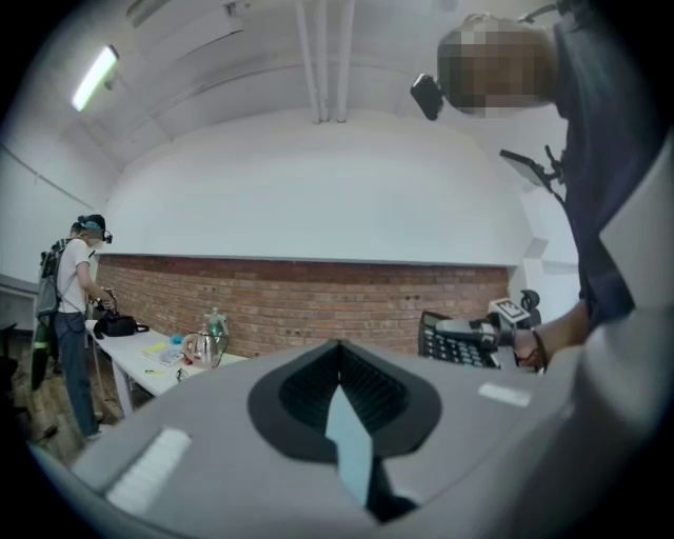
If you stretched a string from the surface at (x=237, y=218) straight to the surface at (x=211, y=282), how long would it be? No need to be exact. Say it as you would aloud. Answer: forty-nine centimetres
What's the camera's distance to the surface at (x=403, y=296)? No need to be exact. Say it as you would aloud. Answer: ninety-eight centimetres
What's the as-the-crow-flies distance from the surface at (x=268, y=336) to the surface at (x=403, y=296)? No need to be exact. Say it as you would aloud. Answer: eighty-nine centimetres
From the viewpoint of this shot, is the surface at (x=268, y=336) under 140 centimetres away? (Y/N) Answer: Y
